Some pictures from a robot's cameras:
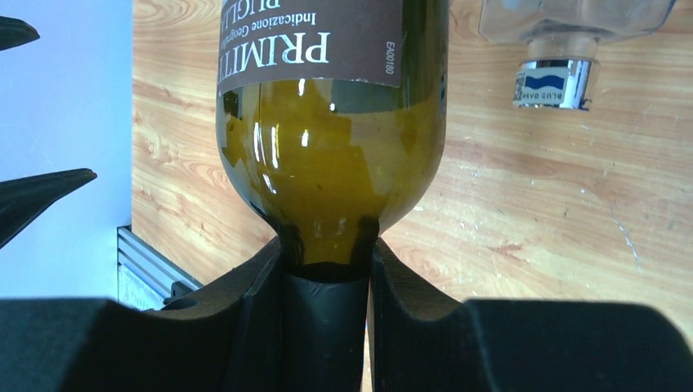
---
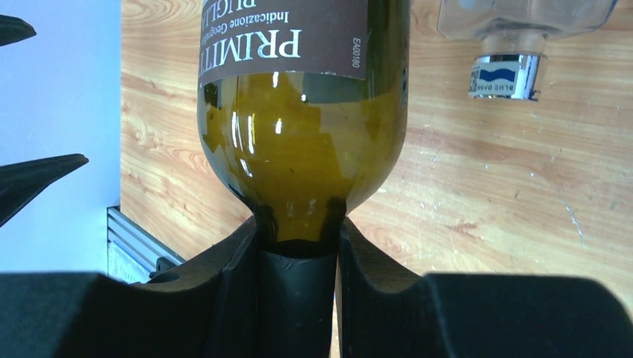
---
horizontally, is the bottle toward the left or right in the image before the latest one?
right
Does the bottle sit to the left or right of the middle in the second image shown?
right
